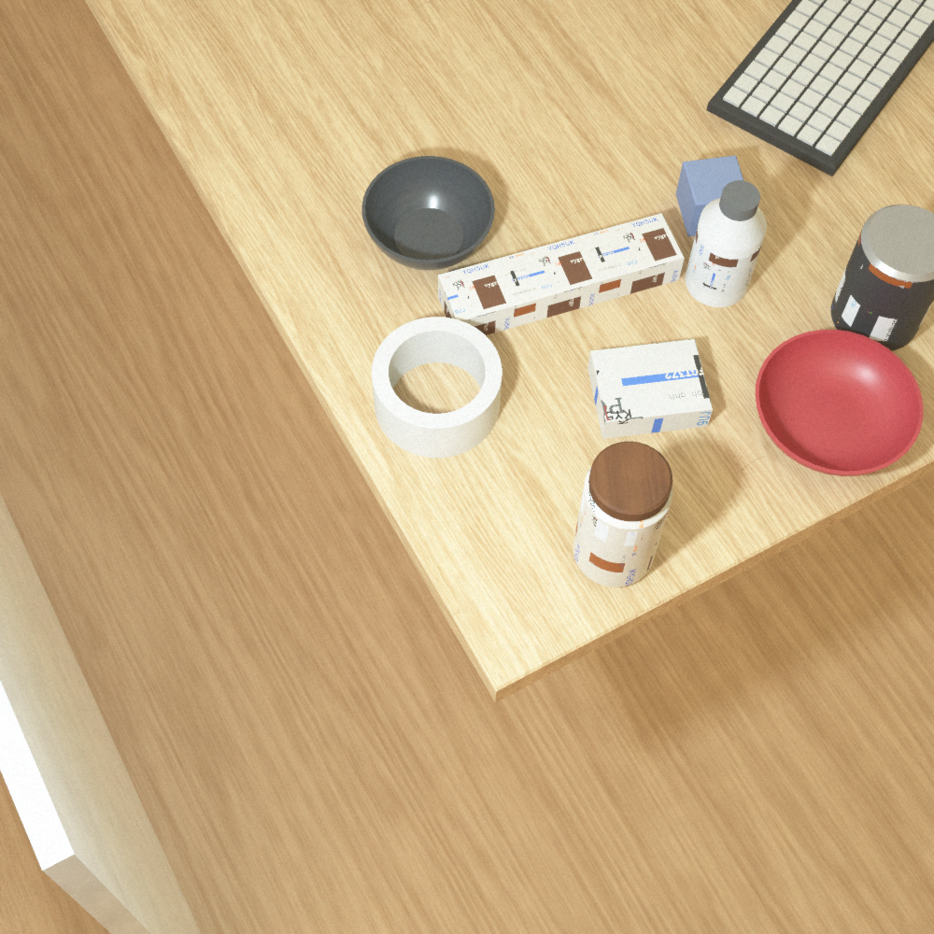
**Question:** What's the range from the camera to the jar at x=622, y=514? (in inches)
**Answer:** Its depth is about 39.8 inches.

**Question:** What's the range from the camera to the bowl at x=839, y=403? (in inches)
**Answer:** Its depth is about 47.0 inches.

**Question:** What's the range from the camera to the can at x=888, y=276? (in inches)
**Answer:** Its depth is about 44.5 inches.

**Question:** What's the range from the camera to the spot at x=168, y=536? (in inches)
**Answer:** Its depth is about 75.6 inches.

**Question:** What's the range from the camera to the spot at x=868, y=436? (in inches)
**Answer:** Its depth is about 46.5 inches.

